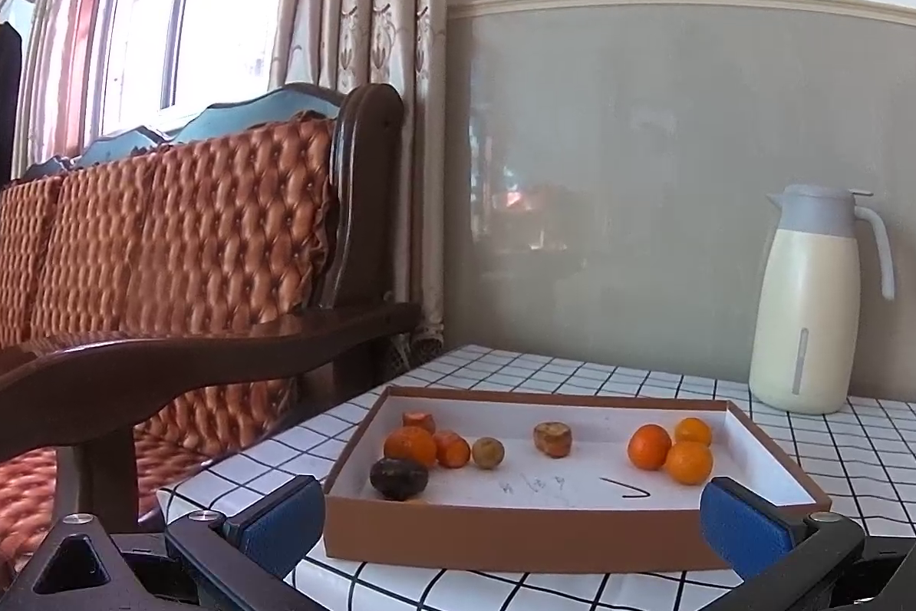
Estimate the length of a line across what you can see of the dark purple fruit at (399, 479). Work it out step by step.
True size ~ 4.3 cm
Endpoints: (370, 476), (427, 483)
Size in the image = sqrt((427 - 370)**2 + (483 - 476)**2) = 57 px
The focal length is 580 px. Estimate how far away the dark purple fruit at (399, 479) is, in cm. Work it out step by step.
Depth = focal length * true size / size in the image = 580 * 4.3 / 57 = 43.8 cm
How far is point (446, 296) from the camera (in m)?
0.953
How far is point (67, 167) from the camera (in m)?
1.168
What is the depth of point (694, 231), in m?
0.788
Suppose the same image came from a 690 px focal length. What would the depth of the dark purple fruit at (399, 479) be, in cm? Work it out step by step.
Depth = focal length * true size / size in the image = 690 * 4.3 / 57 = 52.1 cm
